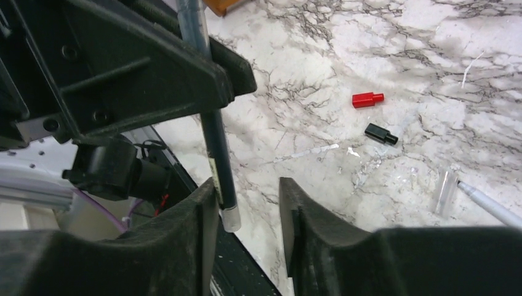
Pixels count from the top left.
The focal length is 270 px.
### What direction, left or right, puts the gripper in line with the white pen located at column 501, row 213?
Right

### Quick sanity check: is the red cap located at column 363, row 100 closer than 30 centimeters to the end effector tips? (yes/no)
Yes

### How far to go forward till I'm level with the white pen located at column 501, row 213?
Approx. 1.4 centimeters

